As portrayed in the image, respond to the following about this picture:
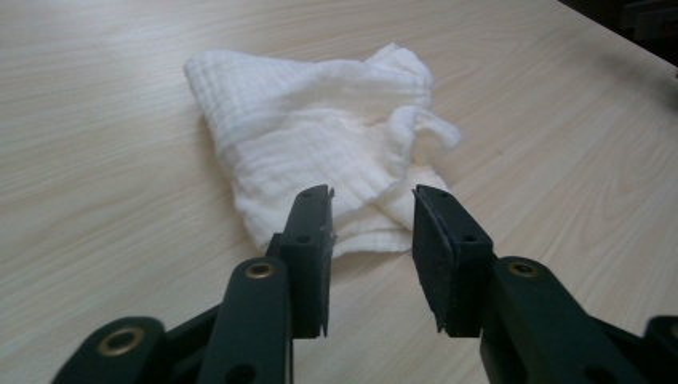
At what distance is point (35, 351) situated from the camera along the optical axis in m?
0.125

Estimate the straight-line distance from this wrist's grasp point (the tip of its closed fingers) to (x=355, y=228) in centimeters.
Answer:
6.0

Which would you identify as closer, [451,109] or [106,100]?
[106,100]

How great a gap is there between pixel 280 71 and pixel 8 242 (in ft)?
0.480

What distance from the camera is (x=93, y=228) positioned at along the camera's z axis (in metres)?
0.156

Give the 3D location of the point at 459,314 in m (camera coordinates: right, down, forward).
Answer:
(0.026, 0.027, 0.076)

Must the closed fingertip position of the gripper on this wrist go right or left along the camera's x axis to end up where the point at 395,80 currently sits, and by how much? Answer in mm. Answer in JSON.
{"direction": "right", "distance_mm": 23}

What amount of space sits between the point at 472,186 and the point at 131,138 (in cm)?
20.6

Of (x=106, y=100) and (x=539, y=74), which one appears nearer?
(x=106, y=100)

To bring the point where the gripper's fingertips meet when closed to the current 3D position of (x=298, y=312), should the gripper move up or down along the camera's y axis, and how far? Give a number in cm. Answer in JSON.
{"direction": "down", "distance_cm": 1.9}

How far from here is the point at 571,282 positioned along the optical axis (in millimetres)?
198

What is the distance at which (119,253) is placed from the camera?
0.152 meters

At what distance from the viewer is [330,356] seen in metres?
0.147

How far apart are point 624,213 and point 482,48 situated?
202mm

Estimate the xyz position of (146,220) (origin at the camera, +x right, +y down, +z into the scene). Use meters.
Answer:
(-0.092, 0.013, 0.164)

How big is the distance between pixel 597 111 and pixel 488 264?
34.5 cm

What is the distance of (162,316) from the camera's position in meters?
0.141

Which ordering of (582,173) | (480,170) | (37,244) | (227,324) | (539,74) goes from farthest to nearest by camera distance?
(539,74) > (582,173) > (480,170) > (37,244) > (227,324)

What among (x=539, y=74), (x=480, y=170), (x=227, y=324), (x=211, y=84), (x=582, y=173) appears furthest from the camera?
(x=539, y=74)

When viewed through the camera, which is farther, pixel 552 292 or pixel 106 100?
pixel 106 100

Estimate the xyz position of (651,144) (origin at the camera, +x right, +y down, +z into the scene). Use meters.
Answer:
(0.282, -0.043, 0.311)

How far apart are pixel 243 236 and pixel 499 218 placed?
153 mm

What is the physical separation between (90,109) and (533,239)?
271 mm

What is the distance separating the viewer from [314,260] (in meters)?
0.074

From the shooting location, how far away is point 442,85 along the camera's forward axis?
292 mm

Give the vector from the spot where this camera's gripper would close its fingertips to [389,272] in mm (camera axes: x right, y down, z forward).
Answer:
(16, 33, 63)

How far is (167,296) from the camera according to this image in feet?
0.479
